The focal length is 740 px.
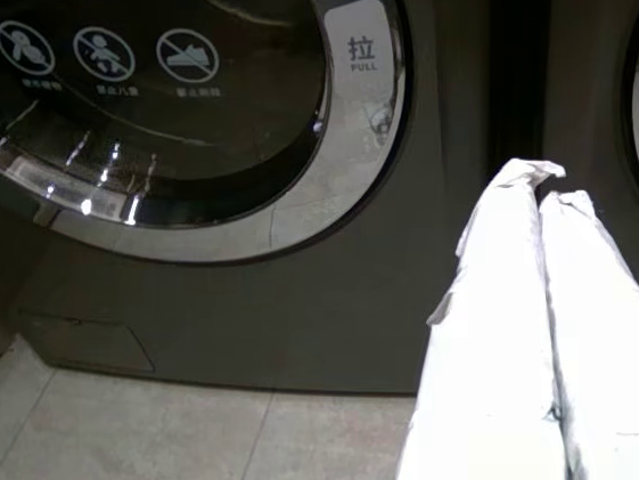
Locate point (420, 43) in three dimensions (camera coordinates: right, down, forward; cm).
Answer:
(8.8, -17.0, 64.4)

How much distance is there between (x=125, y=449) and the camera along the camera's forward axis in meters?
1.127

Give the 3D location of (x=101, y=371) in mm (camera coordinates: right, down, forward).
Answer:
(-314, 194, 1190)

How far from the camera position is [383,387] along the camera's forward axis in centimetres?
106.8

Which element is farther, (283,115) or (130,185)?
(130,185)

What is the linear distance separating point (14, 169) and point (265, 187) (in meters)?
0.265

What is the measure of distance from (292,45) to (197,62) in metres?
0.095

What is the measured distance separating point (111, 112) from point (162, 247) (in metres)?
0.176

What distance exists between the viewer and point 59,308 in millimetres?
1075

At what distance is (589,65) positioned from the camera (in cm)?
60.6

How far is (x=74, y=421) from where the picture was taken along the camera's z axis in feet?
3.862

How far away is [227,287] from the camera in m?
0.958

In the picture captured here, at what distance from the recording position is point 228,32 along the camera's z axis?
0.685 m

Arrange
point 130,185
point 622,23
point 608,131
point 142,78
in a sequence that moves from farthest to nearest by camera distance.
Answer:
point 130,185
point 142,78
point 608,131
point 622,23

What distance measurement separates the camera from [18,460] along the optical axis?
1.149 m

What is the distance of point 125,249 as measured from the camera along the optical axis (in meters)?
0.912

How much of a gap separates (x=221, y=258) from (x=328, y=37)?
33.4cm

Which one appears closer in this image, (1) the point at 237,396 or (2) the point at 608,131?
(2) the point at 608,131

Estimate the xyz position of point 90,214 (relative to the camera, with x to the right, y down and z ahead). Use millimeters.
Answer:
(-242, -27, 877)

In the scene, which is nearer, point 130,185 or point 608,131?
point 608,131

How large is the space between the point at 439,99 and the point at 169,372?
64.7 centimetres

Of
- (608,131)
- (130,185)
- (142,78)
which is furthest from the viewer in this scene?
(130,185)

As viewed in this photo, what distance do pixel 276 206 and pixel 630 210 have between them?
0.368 meters
